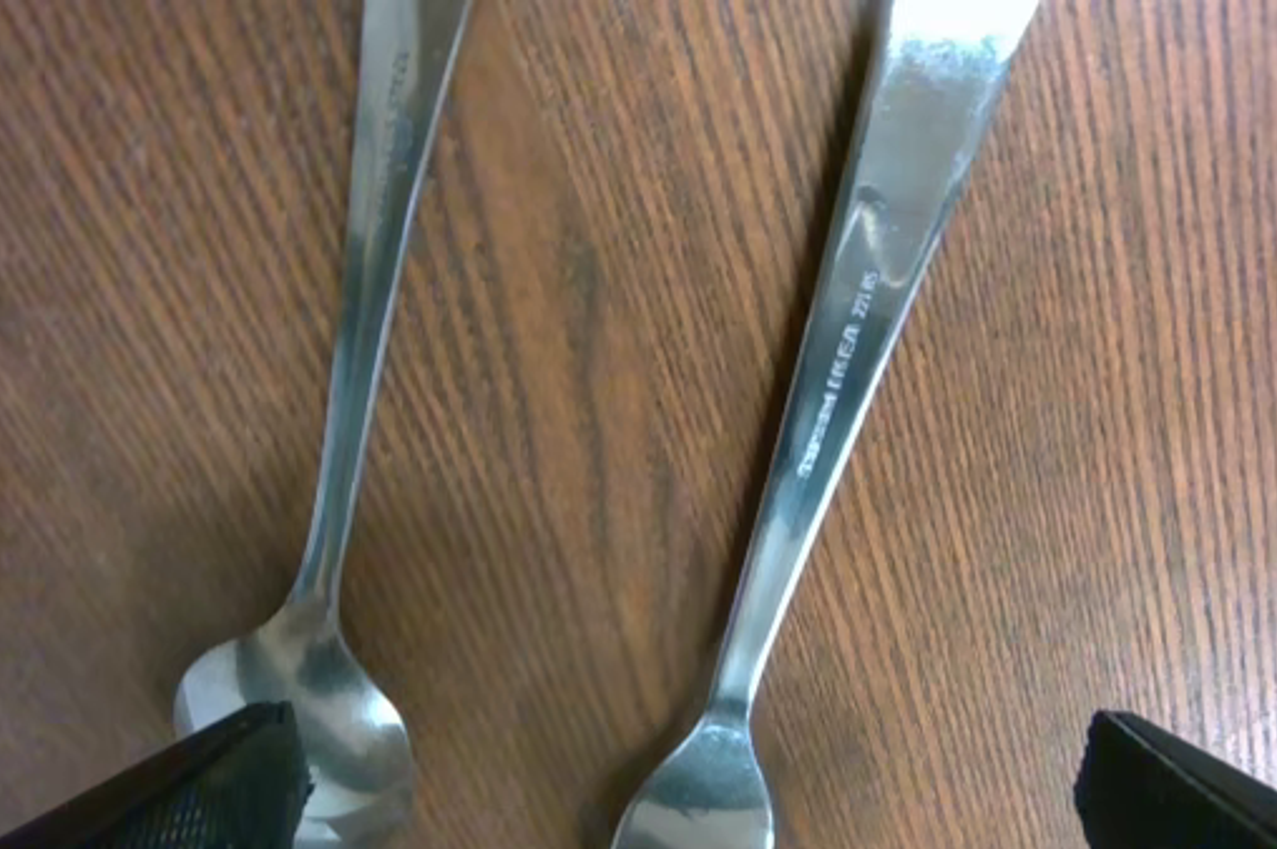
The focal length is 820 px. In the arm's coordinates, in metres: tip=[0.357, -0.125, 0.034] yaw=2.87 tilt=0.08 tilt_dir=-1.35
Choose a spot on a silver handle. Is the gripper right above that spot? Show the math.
Silver handle: at (413, 101)
Where the gripper would land: (691, 569)
Gap right in the image ≈ -0.039 m
Gap up in the image ≈ 0.071 m
Image right, in the arm's axes = (cos(yaw), sin(yaw)) = (cos(2.87), sin(2.87)) = (-0.963, 0.268)
Image up, in the arm's axes = (-sin(yaw), cos(yaw)) = (-0.268, -0.963)
Move = gap right × image right + gap up × image up = -0.039 × (-0.963, 0.268) + 0.071 × (-0.268, -0.963) = (0.019, -0.079) m
Target = tip + move = (0.357, -0.125) + (0.019, -0.079) = (0.376, -0.204) m
Length of the move = √(0.019² + (-0.079)²) = 0.081 m
Lined up (within 0.02 m)? 0.081 ≥ 0.02, so no
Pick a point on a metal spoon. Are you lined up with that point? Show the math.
Metal spoon: at (282, 664)
Where the gripper would land: (691, 569)
Gap right in the image ≈ -0.071 m
Gap up in the image ≈ -0.019 m
Image right, in the arm's axes = (cos(yaw), sin(yaw)) = (cos(2.87), sin(2.87)) = (-0.963, 0.268)
Image up, in the arm's axes = (-sin(yaw), cos(yaw)) = (-0.268, -0.963)
Move = gap right × image right + gap up × image up = -0.071 × (-0.963, 0.268) + (-0.019) × (-0.268, -0.963) = (0.073, -0.001) m
Target = tip + move = (0.357, -0.125) + (0.073, -0.001) = (0.430, -0.126) m
Length of the move = √(0.073² + (-0.001)²) = 0.073 m
Lined up (within 0.02 m)? 0.073 ≥ 0.02, so no
